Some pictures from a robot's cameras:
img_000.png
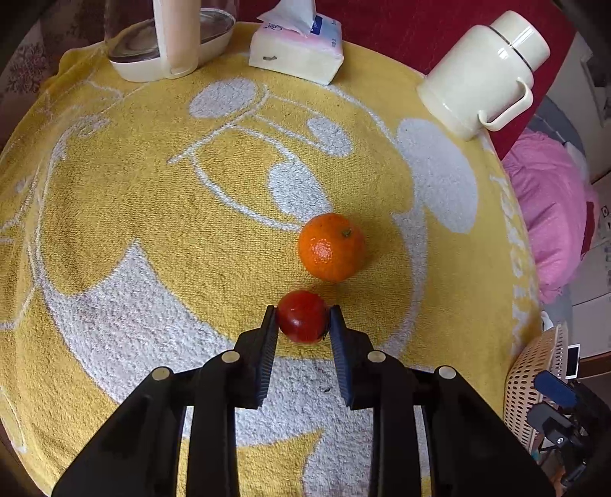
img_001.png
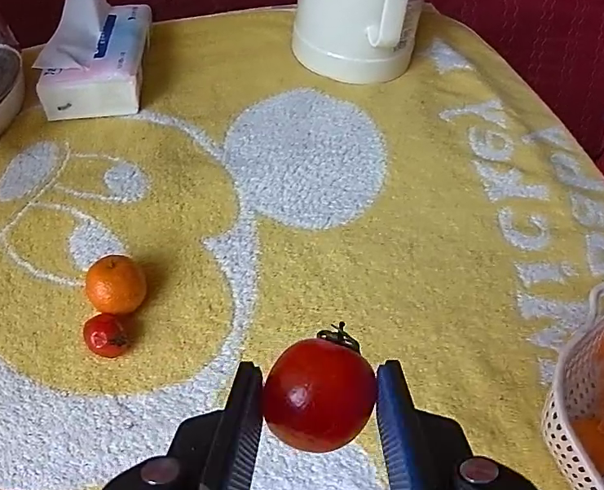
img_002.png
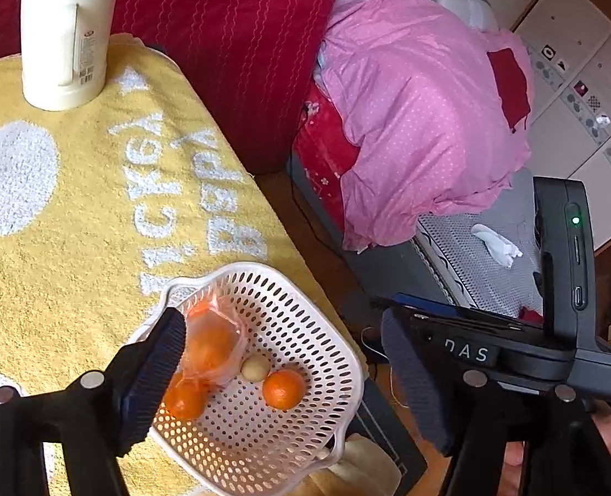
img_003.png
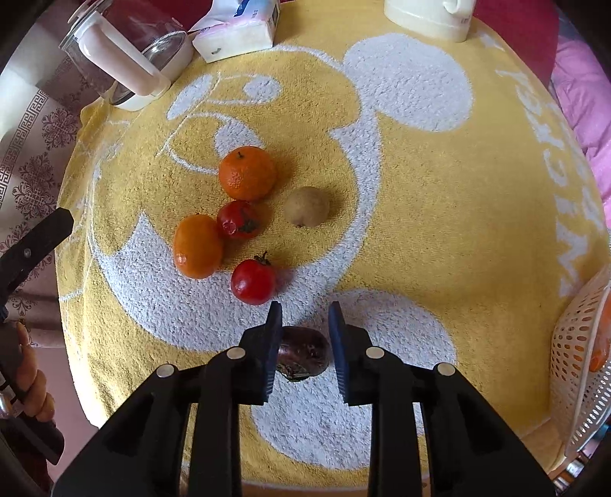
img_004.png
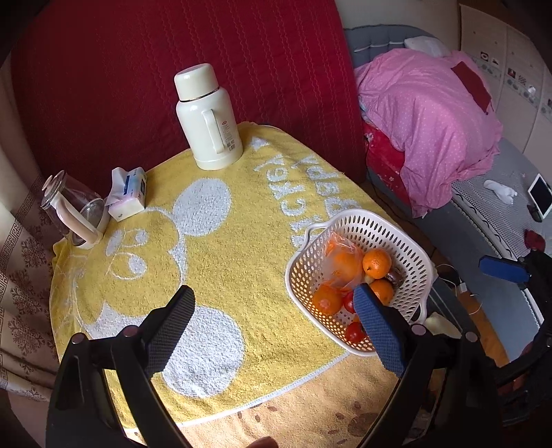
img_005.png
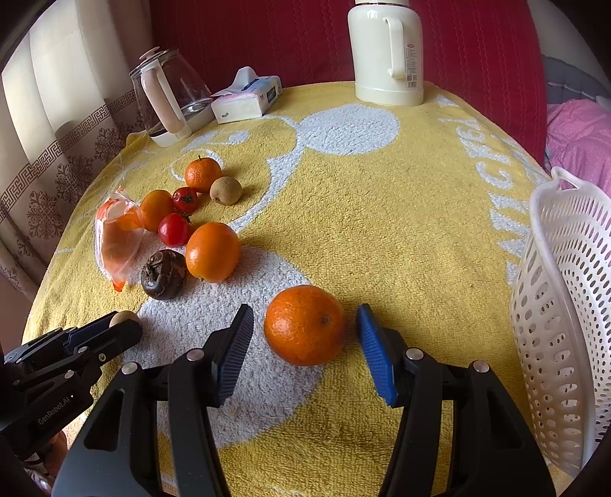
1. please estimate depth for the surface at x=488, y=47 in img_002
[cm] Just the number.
138.8
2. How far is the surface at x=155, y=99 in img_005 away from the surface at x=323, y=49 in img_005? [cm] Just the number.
66.7
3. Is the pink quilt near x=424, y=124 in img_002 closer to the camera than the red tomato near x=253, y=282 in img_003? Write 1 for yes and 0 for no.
0
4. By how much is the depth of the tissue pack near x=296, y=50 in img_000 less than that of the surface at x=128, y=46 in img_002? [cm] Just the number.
25.1
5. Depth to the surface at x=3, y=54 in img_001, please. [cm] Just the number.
41.0
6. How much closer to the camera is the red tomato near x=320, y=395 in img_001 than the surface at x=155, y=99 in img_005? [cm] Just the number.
13.9
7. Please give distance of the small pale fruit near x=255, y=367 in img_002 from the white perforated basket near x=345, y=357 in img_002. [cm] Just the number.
8.1
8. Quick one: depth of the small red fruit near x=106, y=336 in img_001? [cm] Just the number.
28.4
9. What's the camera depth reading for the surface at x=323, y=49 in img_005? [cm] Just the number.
60.1
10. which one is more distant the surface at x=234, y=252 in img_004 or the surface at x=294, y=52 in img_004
surface at x=294, y=52 in img_004
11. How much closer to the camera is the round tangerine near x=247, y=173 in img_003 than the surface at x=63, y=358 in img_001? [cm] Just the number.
15.3
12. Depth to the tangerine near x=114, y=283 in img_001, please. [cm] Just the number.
29.6
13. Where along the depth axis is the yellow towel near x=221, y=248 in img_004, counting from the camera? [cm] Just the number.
35.8
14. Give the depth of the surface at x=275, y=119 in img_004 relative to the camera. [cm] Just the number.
93.5
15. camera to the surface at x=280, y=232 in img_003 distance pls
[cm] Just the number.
16.2
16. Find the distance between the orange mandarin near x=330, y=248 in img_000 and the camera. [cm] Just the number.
12.5
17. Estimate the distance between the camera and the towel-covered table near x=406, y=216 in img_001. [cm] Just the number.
37.9
